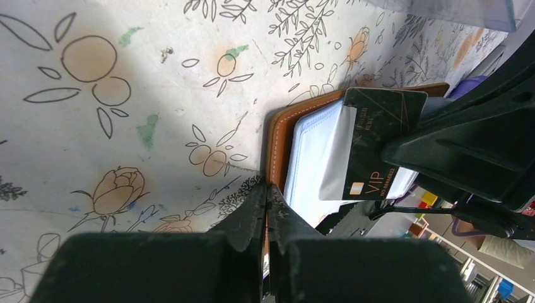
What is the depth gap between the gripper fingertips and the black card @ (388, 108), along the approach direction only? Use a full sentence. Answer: Measured along the approach axis, the fingertips are short of the black card @ (388, 108) by 4.8 cm.
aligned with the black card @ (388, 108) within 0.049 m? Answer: nope
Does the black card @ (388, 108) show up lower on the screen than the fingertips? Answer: Nope.
